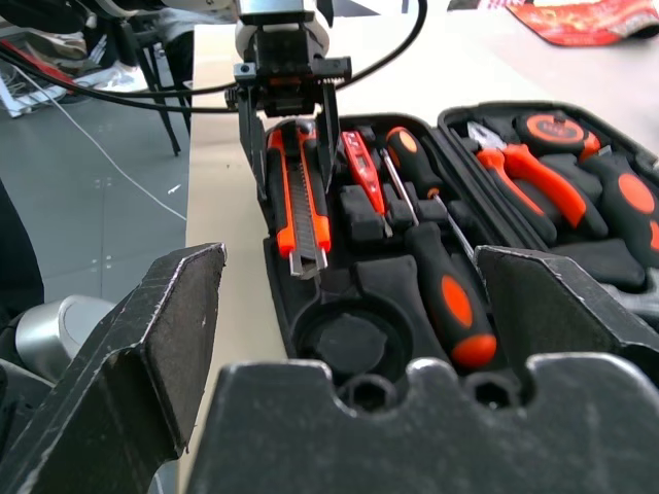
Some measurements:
Query: Depth estimate for the point at x=261, y=307, please. In mm, please. Return JSON.
Result: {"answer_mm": 240}
Query: I need to know which is nearer the camera, the point at x=495, y=150 or the point at x=157, y=278. Return JSON.
Result: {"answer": "point at x=157, y=278"}
Query: How far away from the viewer does the point at x=445, y=151 sit, in mm? Return JSON.
Result: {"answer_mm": 311}
